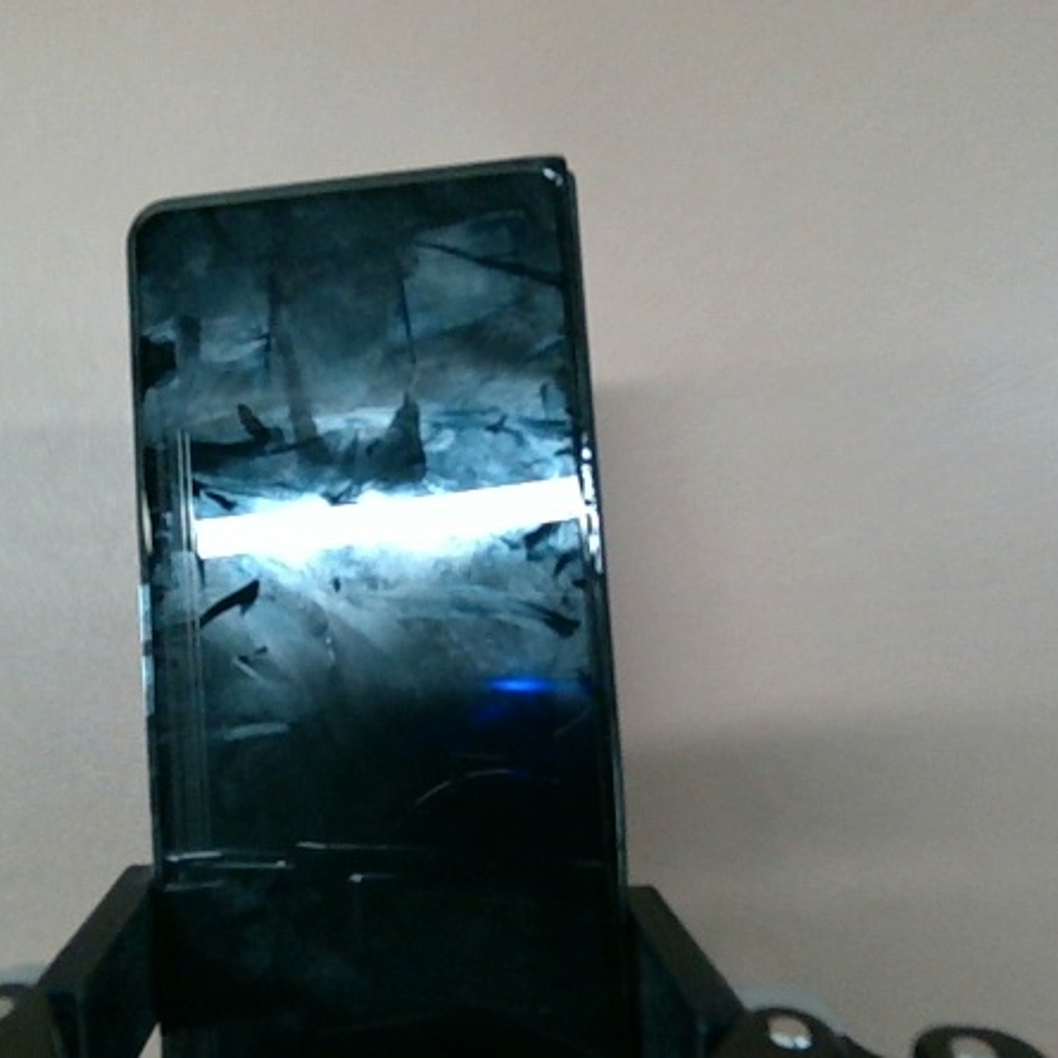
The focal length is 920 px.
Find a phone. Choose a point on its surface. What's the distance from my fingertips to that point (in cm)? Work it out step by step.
Where the fingertips would meet: pixel (404, 909), depth ~ 16.4 cm
Phone: pixel (381, 714), depth ~ 13.6 cm
Forward = object depth - fingertip depth = 13.6 - 16.4 = -2.8 cm
Right of the fingertips ~ -0.2 cm
Down from the fingertips ~ -3.9 cm
Distance = sqrt(forward**2 + right**2 + down**2) = sqrt((-2.8)**2 + (-0.2)**2 + (-3.9)**2) = 4.8 cm
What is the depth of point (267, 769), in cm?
13.8
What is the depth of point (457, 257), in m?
0.14
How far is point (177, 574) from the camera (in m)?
0.14
